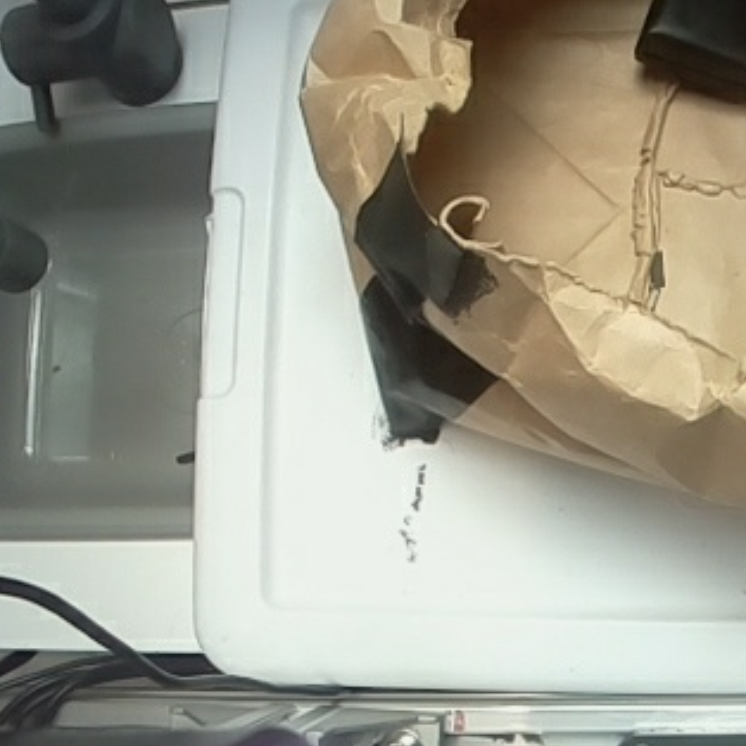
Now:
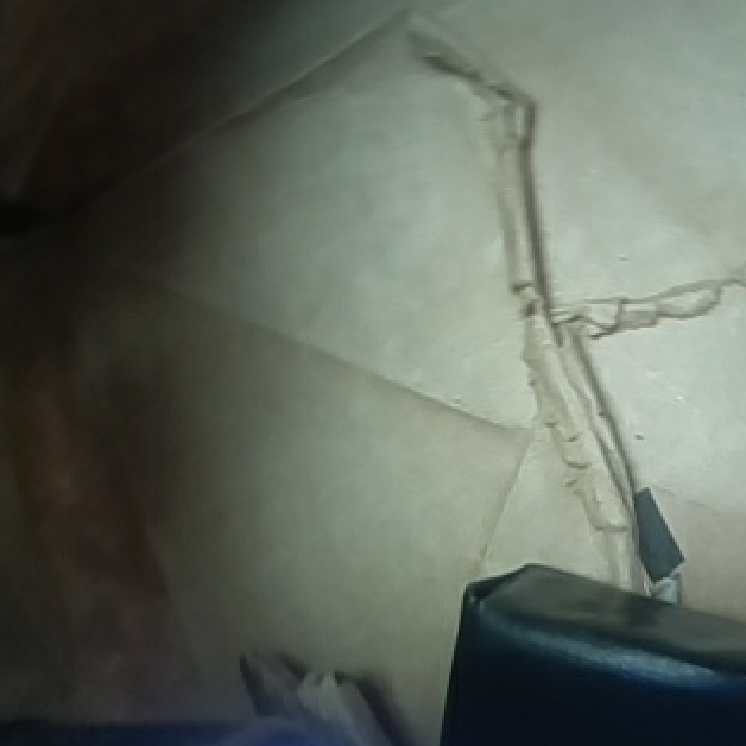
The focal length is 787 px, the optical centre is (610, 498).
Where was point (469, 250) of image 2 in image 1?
[629, 130]
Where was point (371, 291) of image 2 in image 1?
[580, 127]
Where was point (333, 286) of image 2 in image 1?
[563, 118]
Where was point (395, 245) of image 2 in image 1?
[598, 115]
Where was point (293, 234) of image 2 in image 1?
[555, 90]
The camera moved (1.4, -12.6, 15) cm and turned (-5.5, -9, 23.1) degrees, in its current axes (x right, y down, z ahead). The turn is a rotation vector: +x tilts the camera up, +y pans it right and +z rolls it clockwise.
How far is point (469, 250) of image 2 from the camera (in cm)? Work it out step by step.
Match in image 1: (629, 130)
Lens distortion: small
Without the rotation = (629, 130) rotated by (5.5, 9, -23.1) degrees = (584, 33)
Shift in y = 33 - 250 = -217 px
Pixels from centre = 33 - 498 = -465 px
Depth = (focal length * move down - pixels from centre * move ahead) / shift = (787 * (-12.6) - (-465) * 15) / (-217) = (-9916.2 - (-6975)) / (-217) = -2941.2 / (-217) = 13.6 cm
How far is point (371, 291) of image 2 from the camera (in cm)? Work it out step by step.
Match in image 1: (580, 127)
Lens distortion: small
Without the rotation = (580, 127) rotated by (5.5, 9, -23.1) degrees = (537, 55)
Shift in y = 55 - 291 = -236 px
Pixels from centre = 55 - 498 = -443 px
Depth = (focal length * move down - pixels from centre * move ahead) / shift = (787 * (-12.6) - (-443) * 15) / (-236) = (-9916.2 - (-6645)) / (-236) = -3271.2 / (-236) = 13.9 cm
